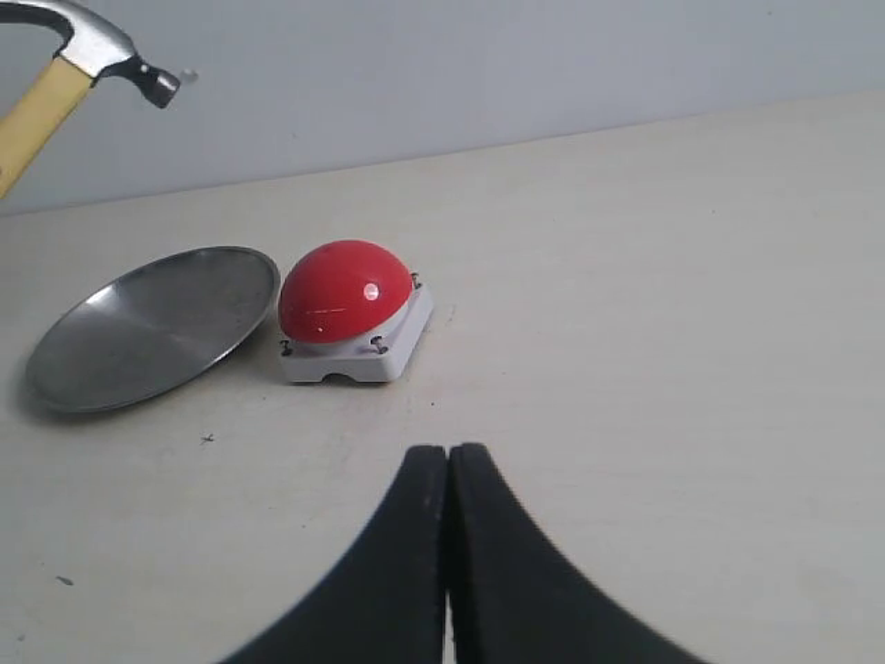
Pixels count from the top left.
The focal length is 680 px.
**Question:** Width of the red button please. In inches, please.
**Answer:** I'd estimate 3.5 inches.

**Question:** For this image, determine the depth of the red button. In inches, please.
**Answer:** Its depth is about 17.2 inches.

